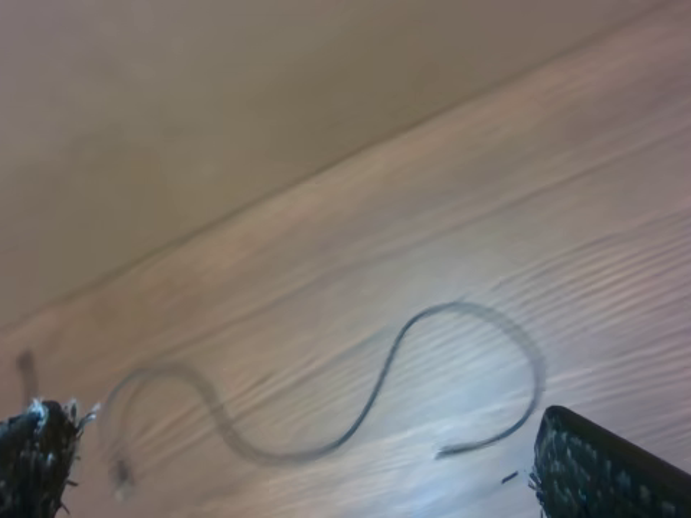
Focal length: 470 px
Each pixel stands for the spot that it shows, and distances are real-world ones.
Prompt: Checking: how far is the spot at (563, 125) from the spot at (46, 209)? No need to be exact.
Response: The vector from the spot at (563, 125) to the spot at (46, 209) has a length of 67 cm.

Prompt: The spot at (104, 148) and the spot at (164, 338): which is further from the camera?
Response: Between the spot at (104, 148) and the spot at (164, 338), the one lying at greater depth is the spot at (164, 338).

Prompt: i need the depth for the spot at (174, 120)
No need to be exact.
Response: The image puts the spot at (174, 120) at a depth of 53 cm.

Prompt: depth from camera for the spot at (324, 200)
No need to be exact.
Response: From the lens, the spot at (324, 200) is about 67 cm away.

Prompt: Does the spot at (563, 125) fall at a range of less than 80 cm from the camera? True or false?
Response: True.

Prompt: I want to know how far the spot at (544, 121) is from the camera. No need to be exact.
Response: Measured from the camera, the spot at (544, 121) is 61 cm away.

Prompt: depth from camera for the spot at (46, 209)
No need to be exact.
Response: In this image, the depth of the spot at (46, 209) is roughly 58 cm.

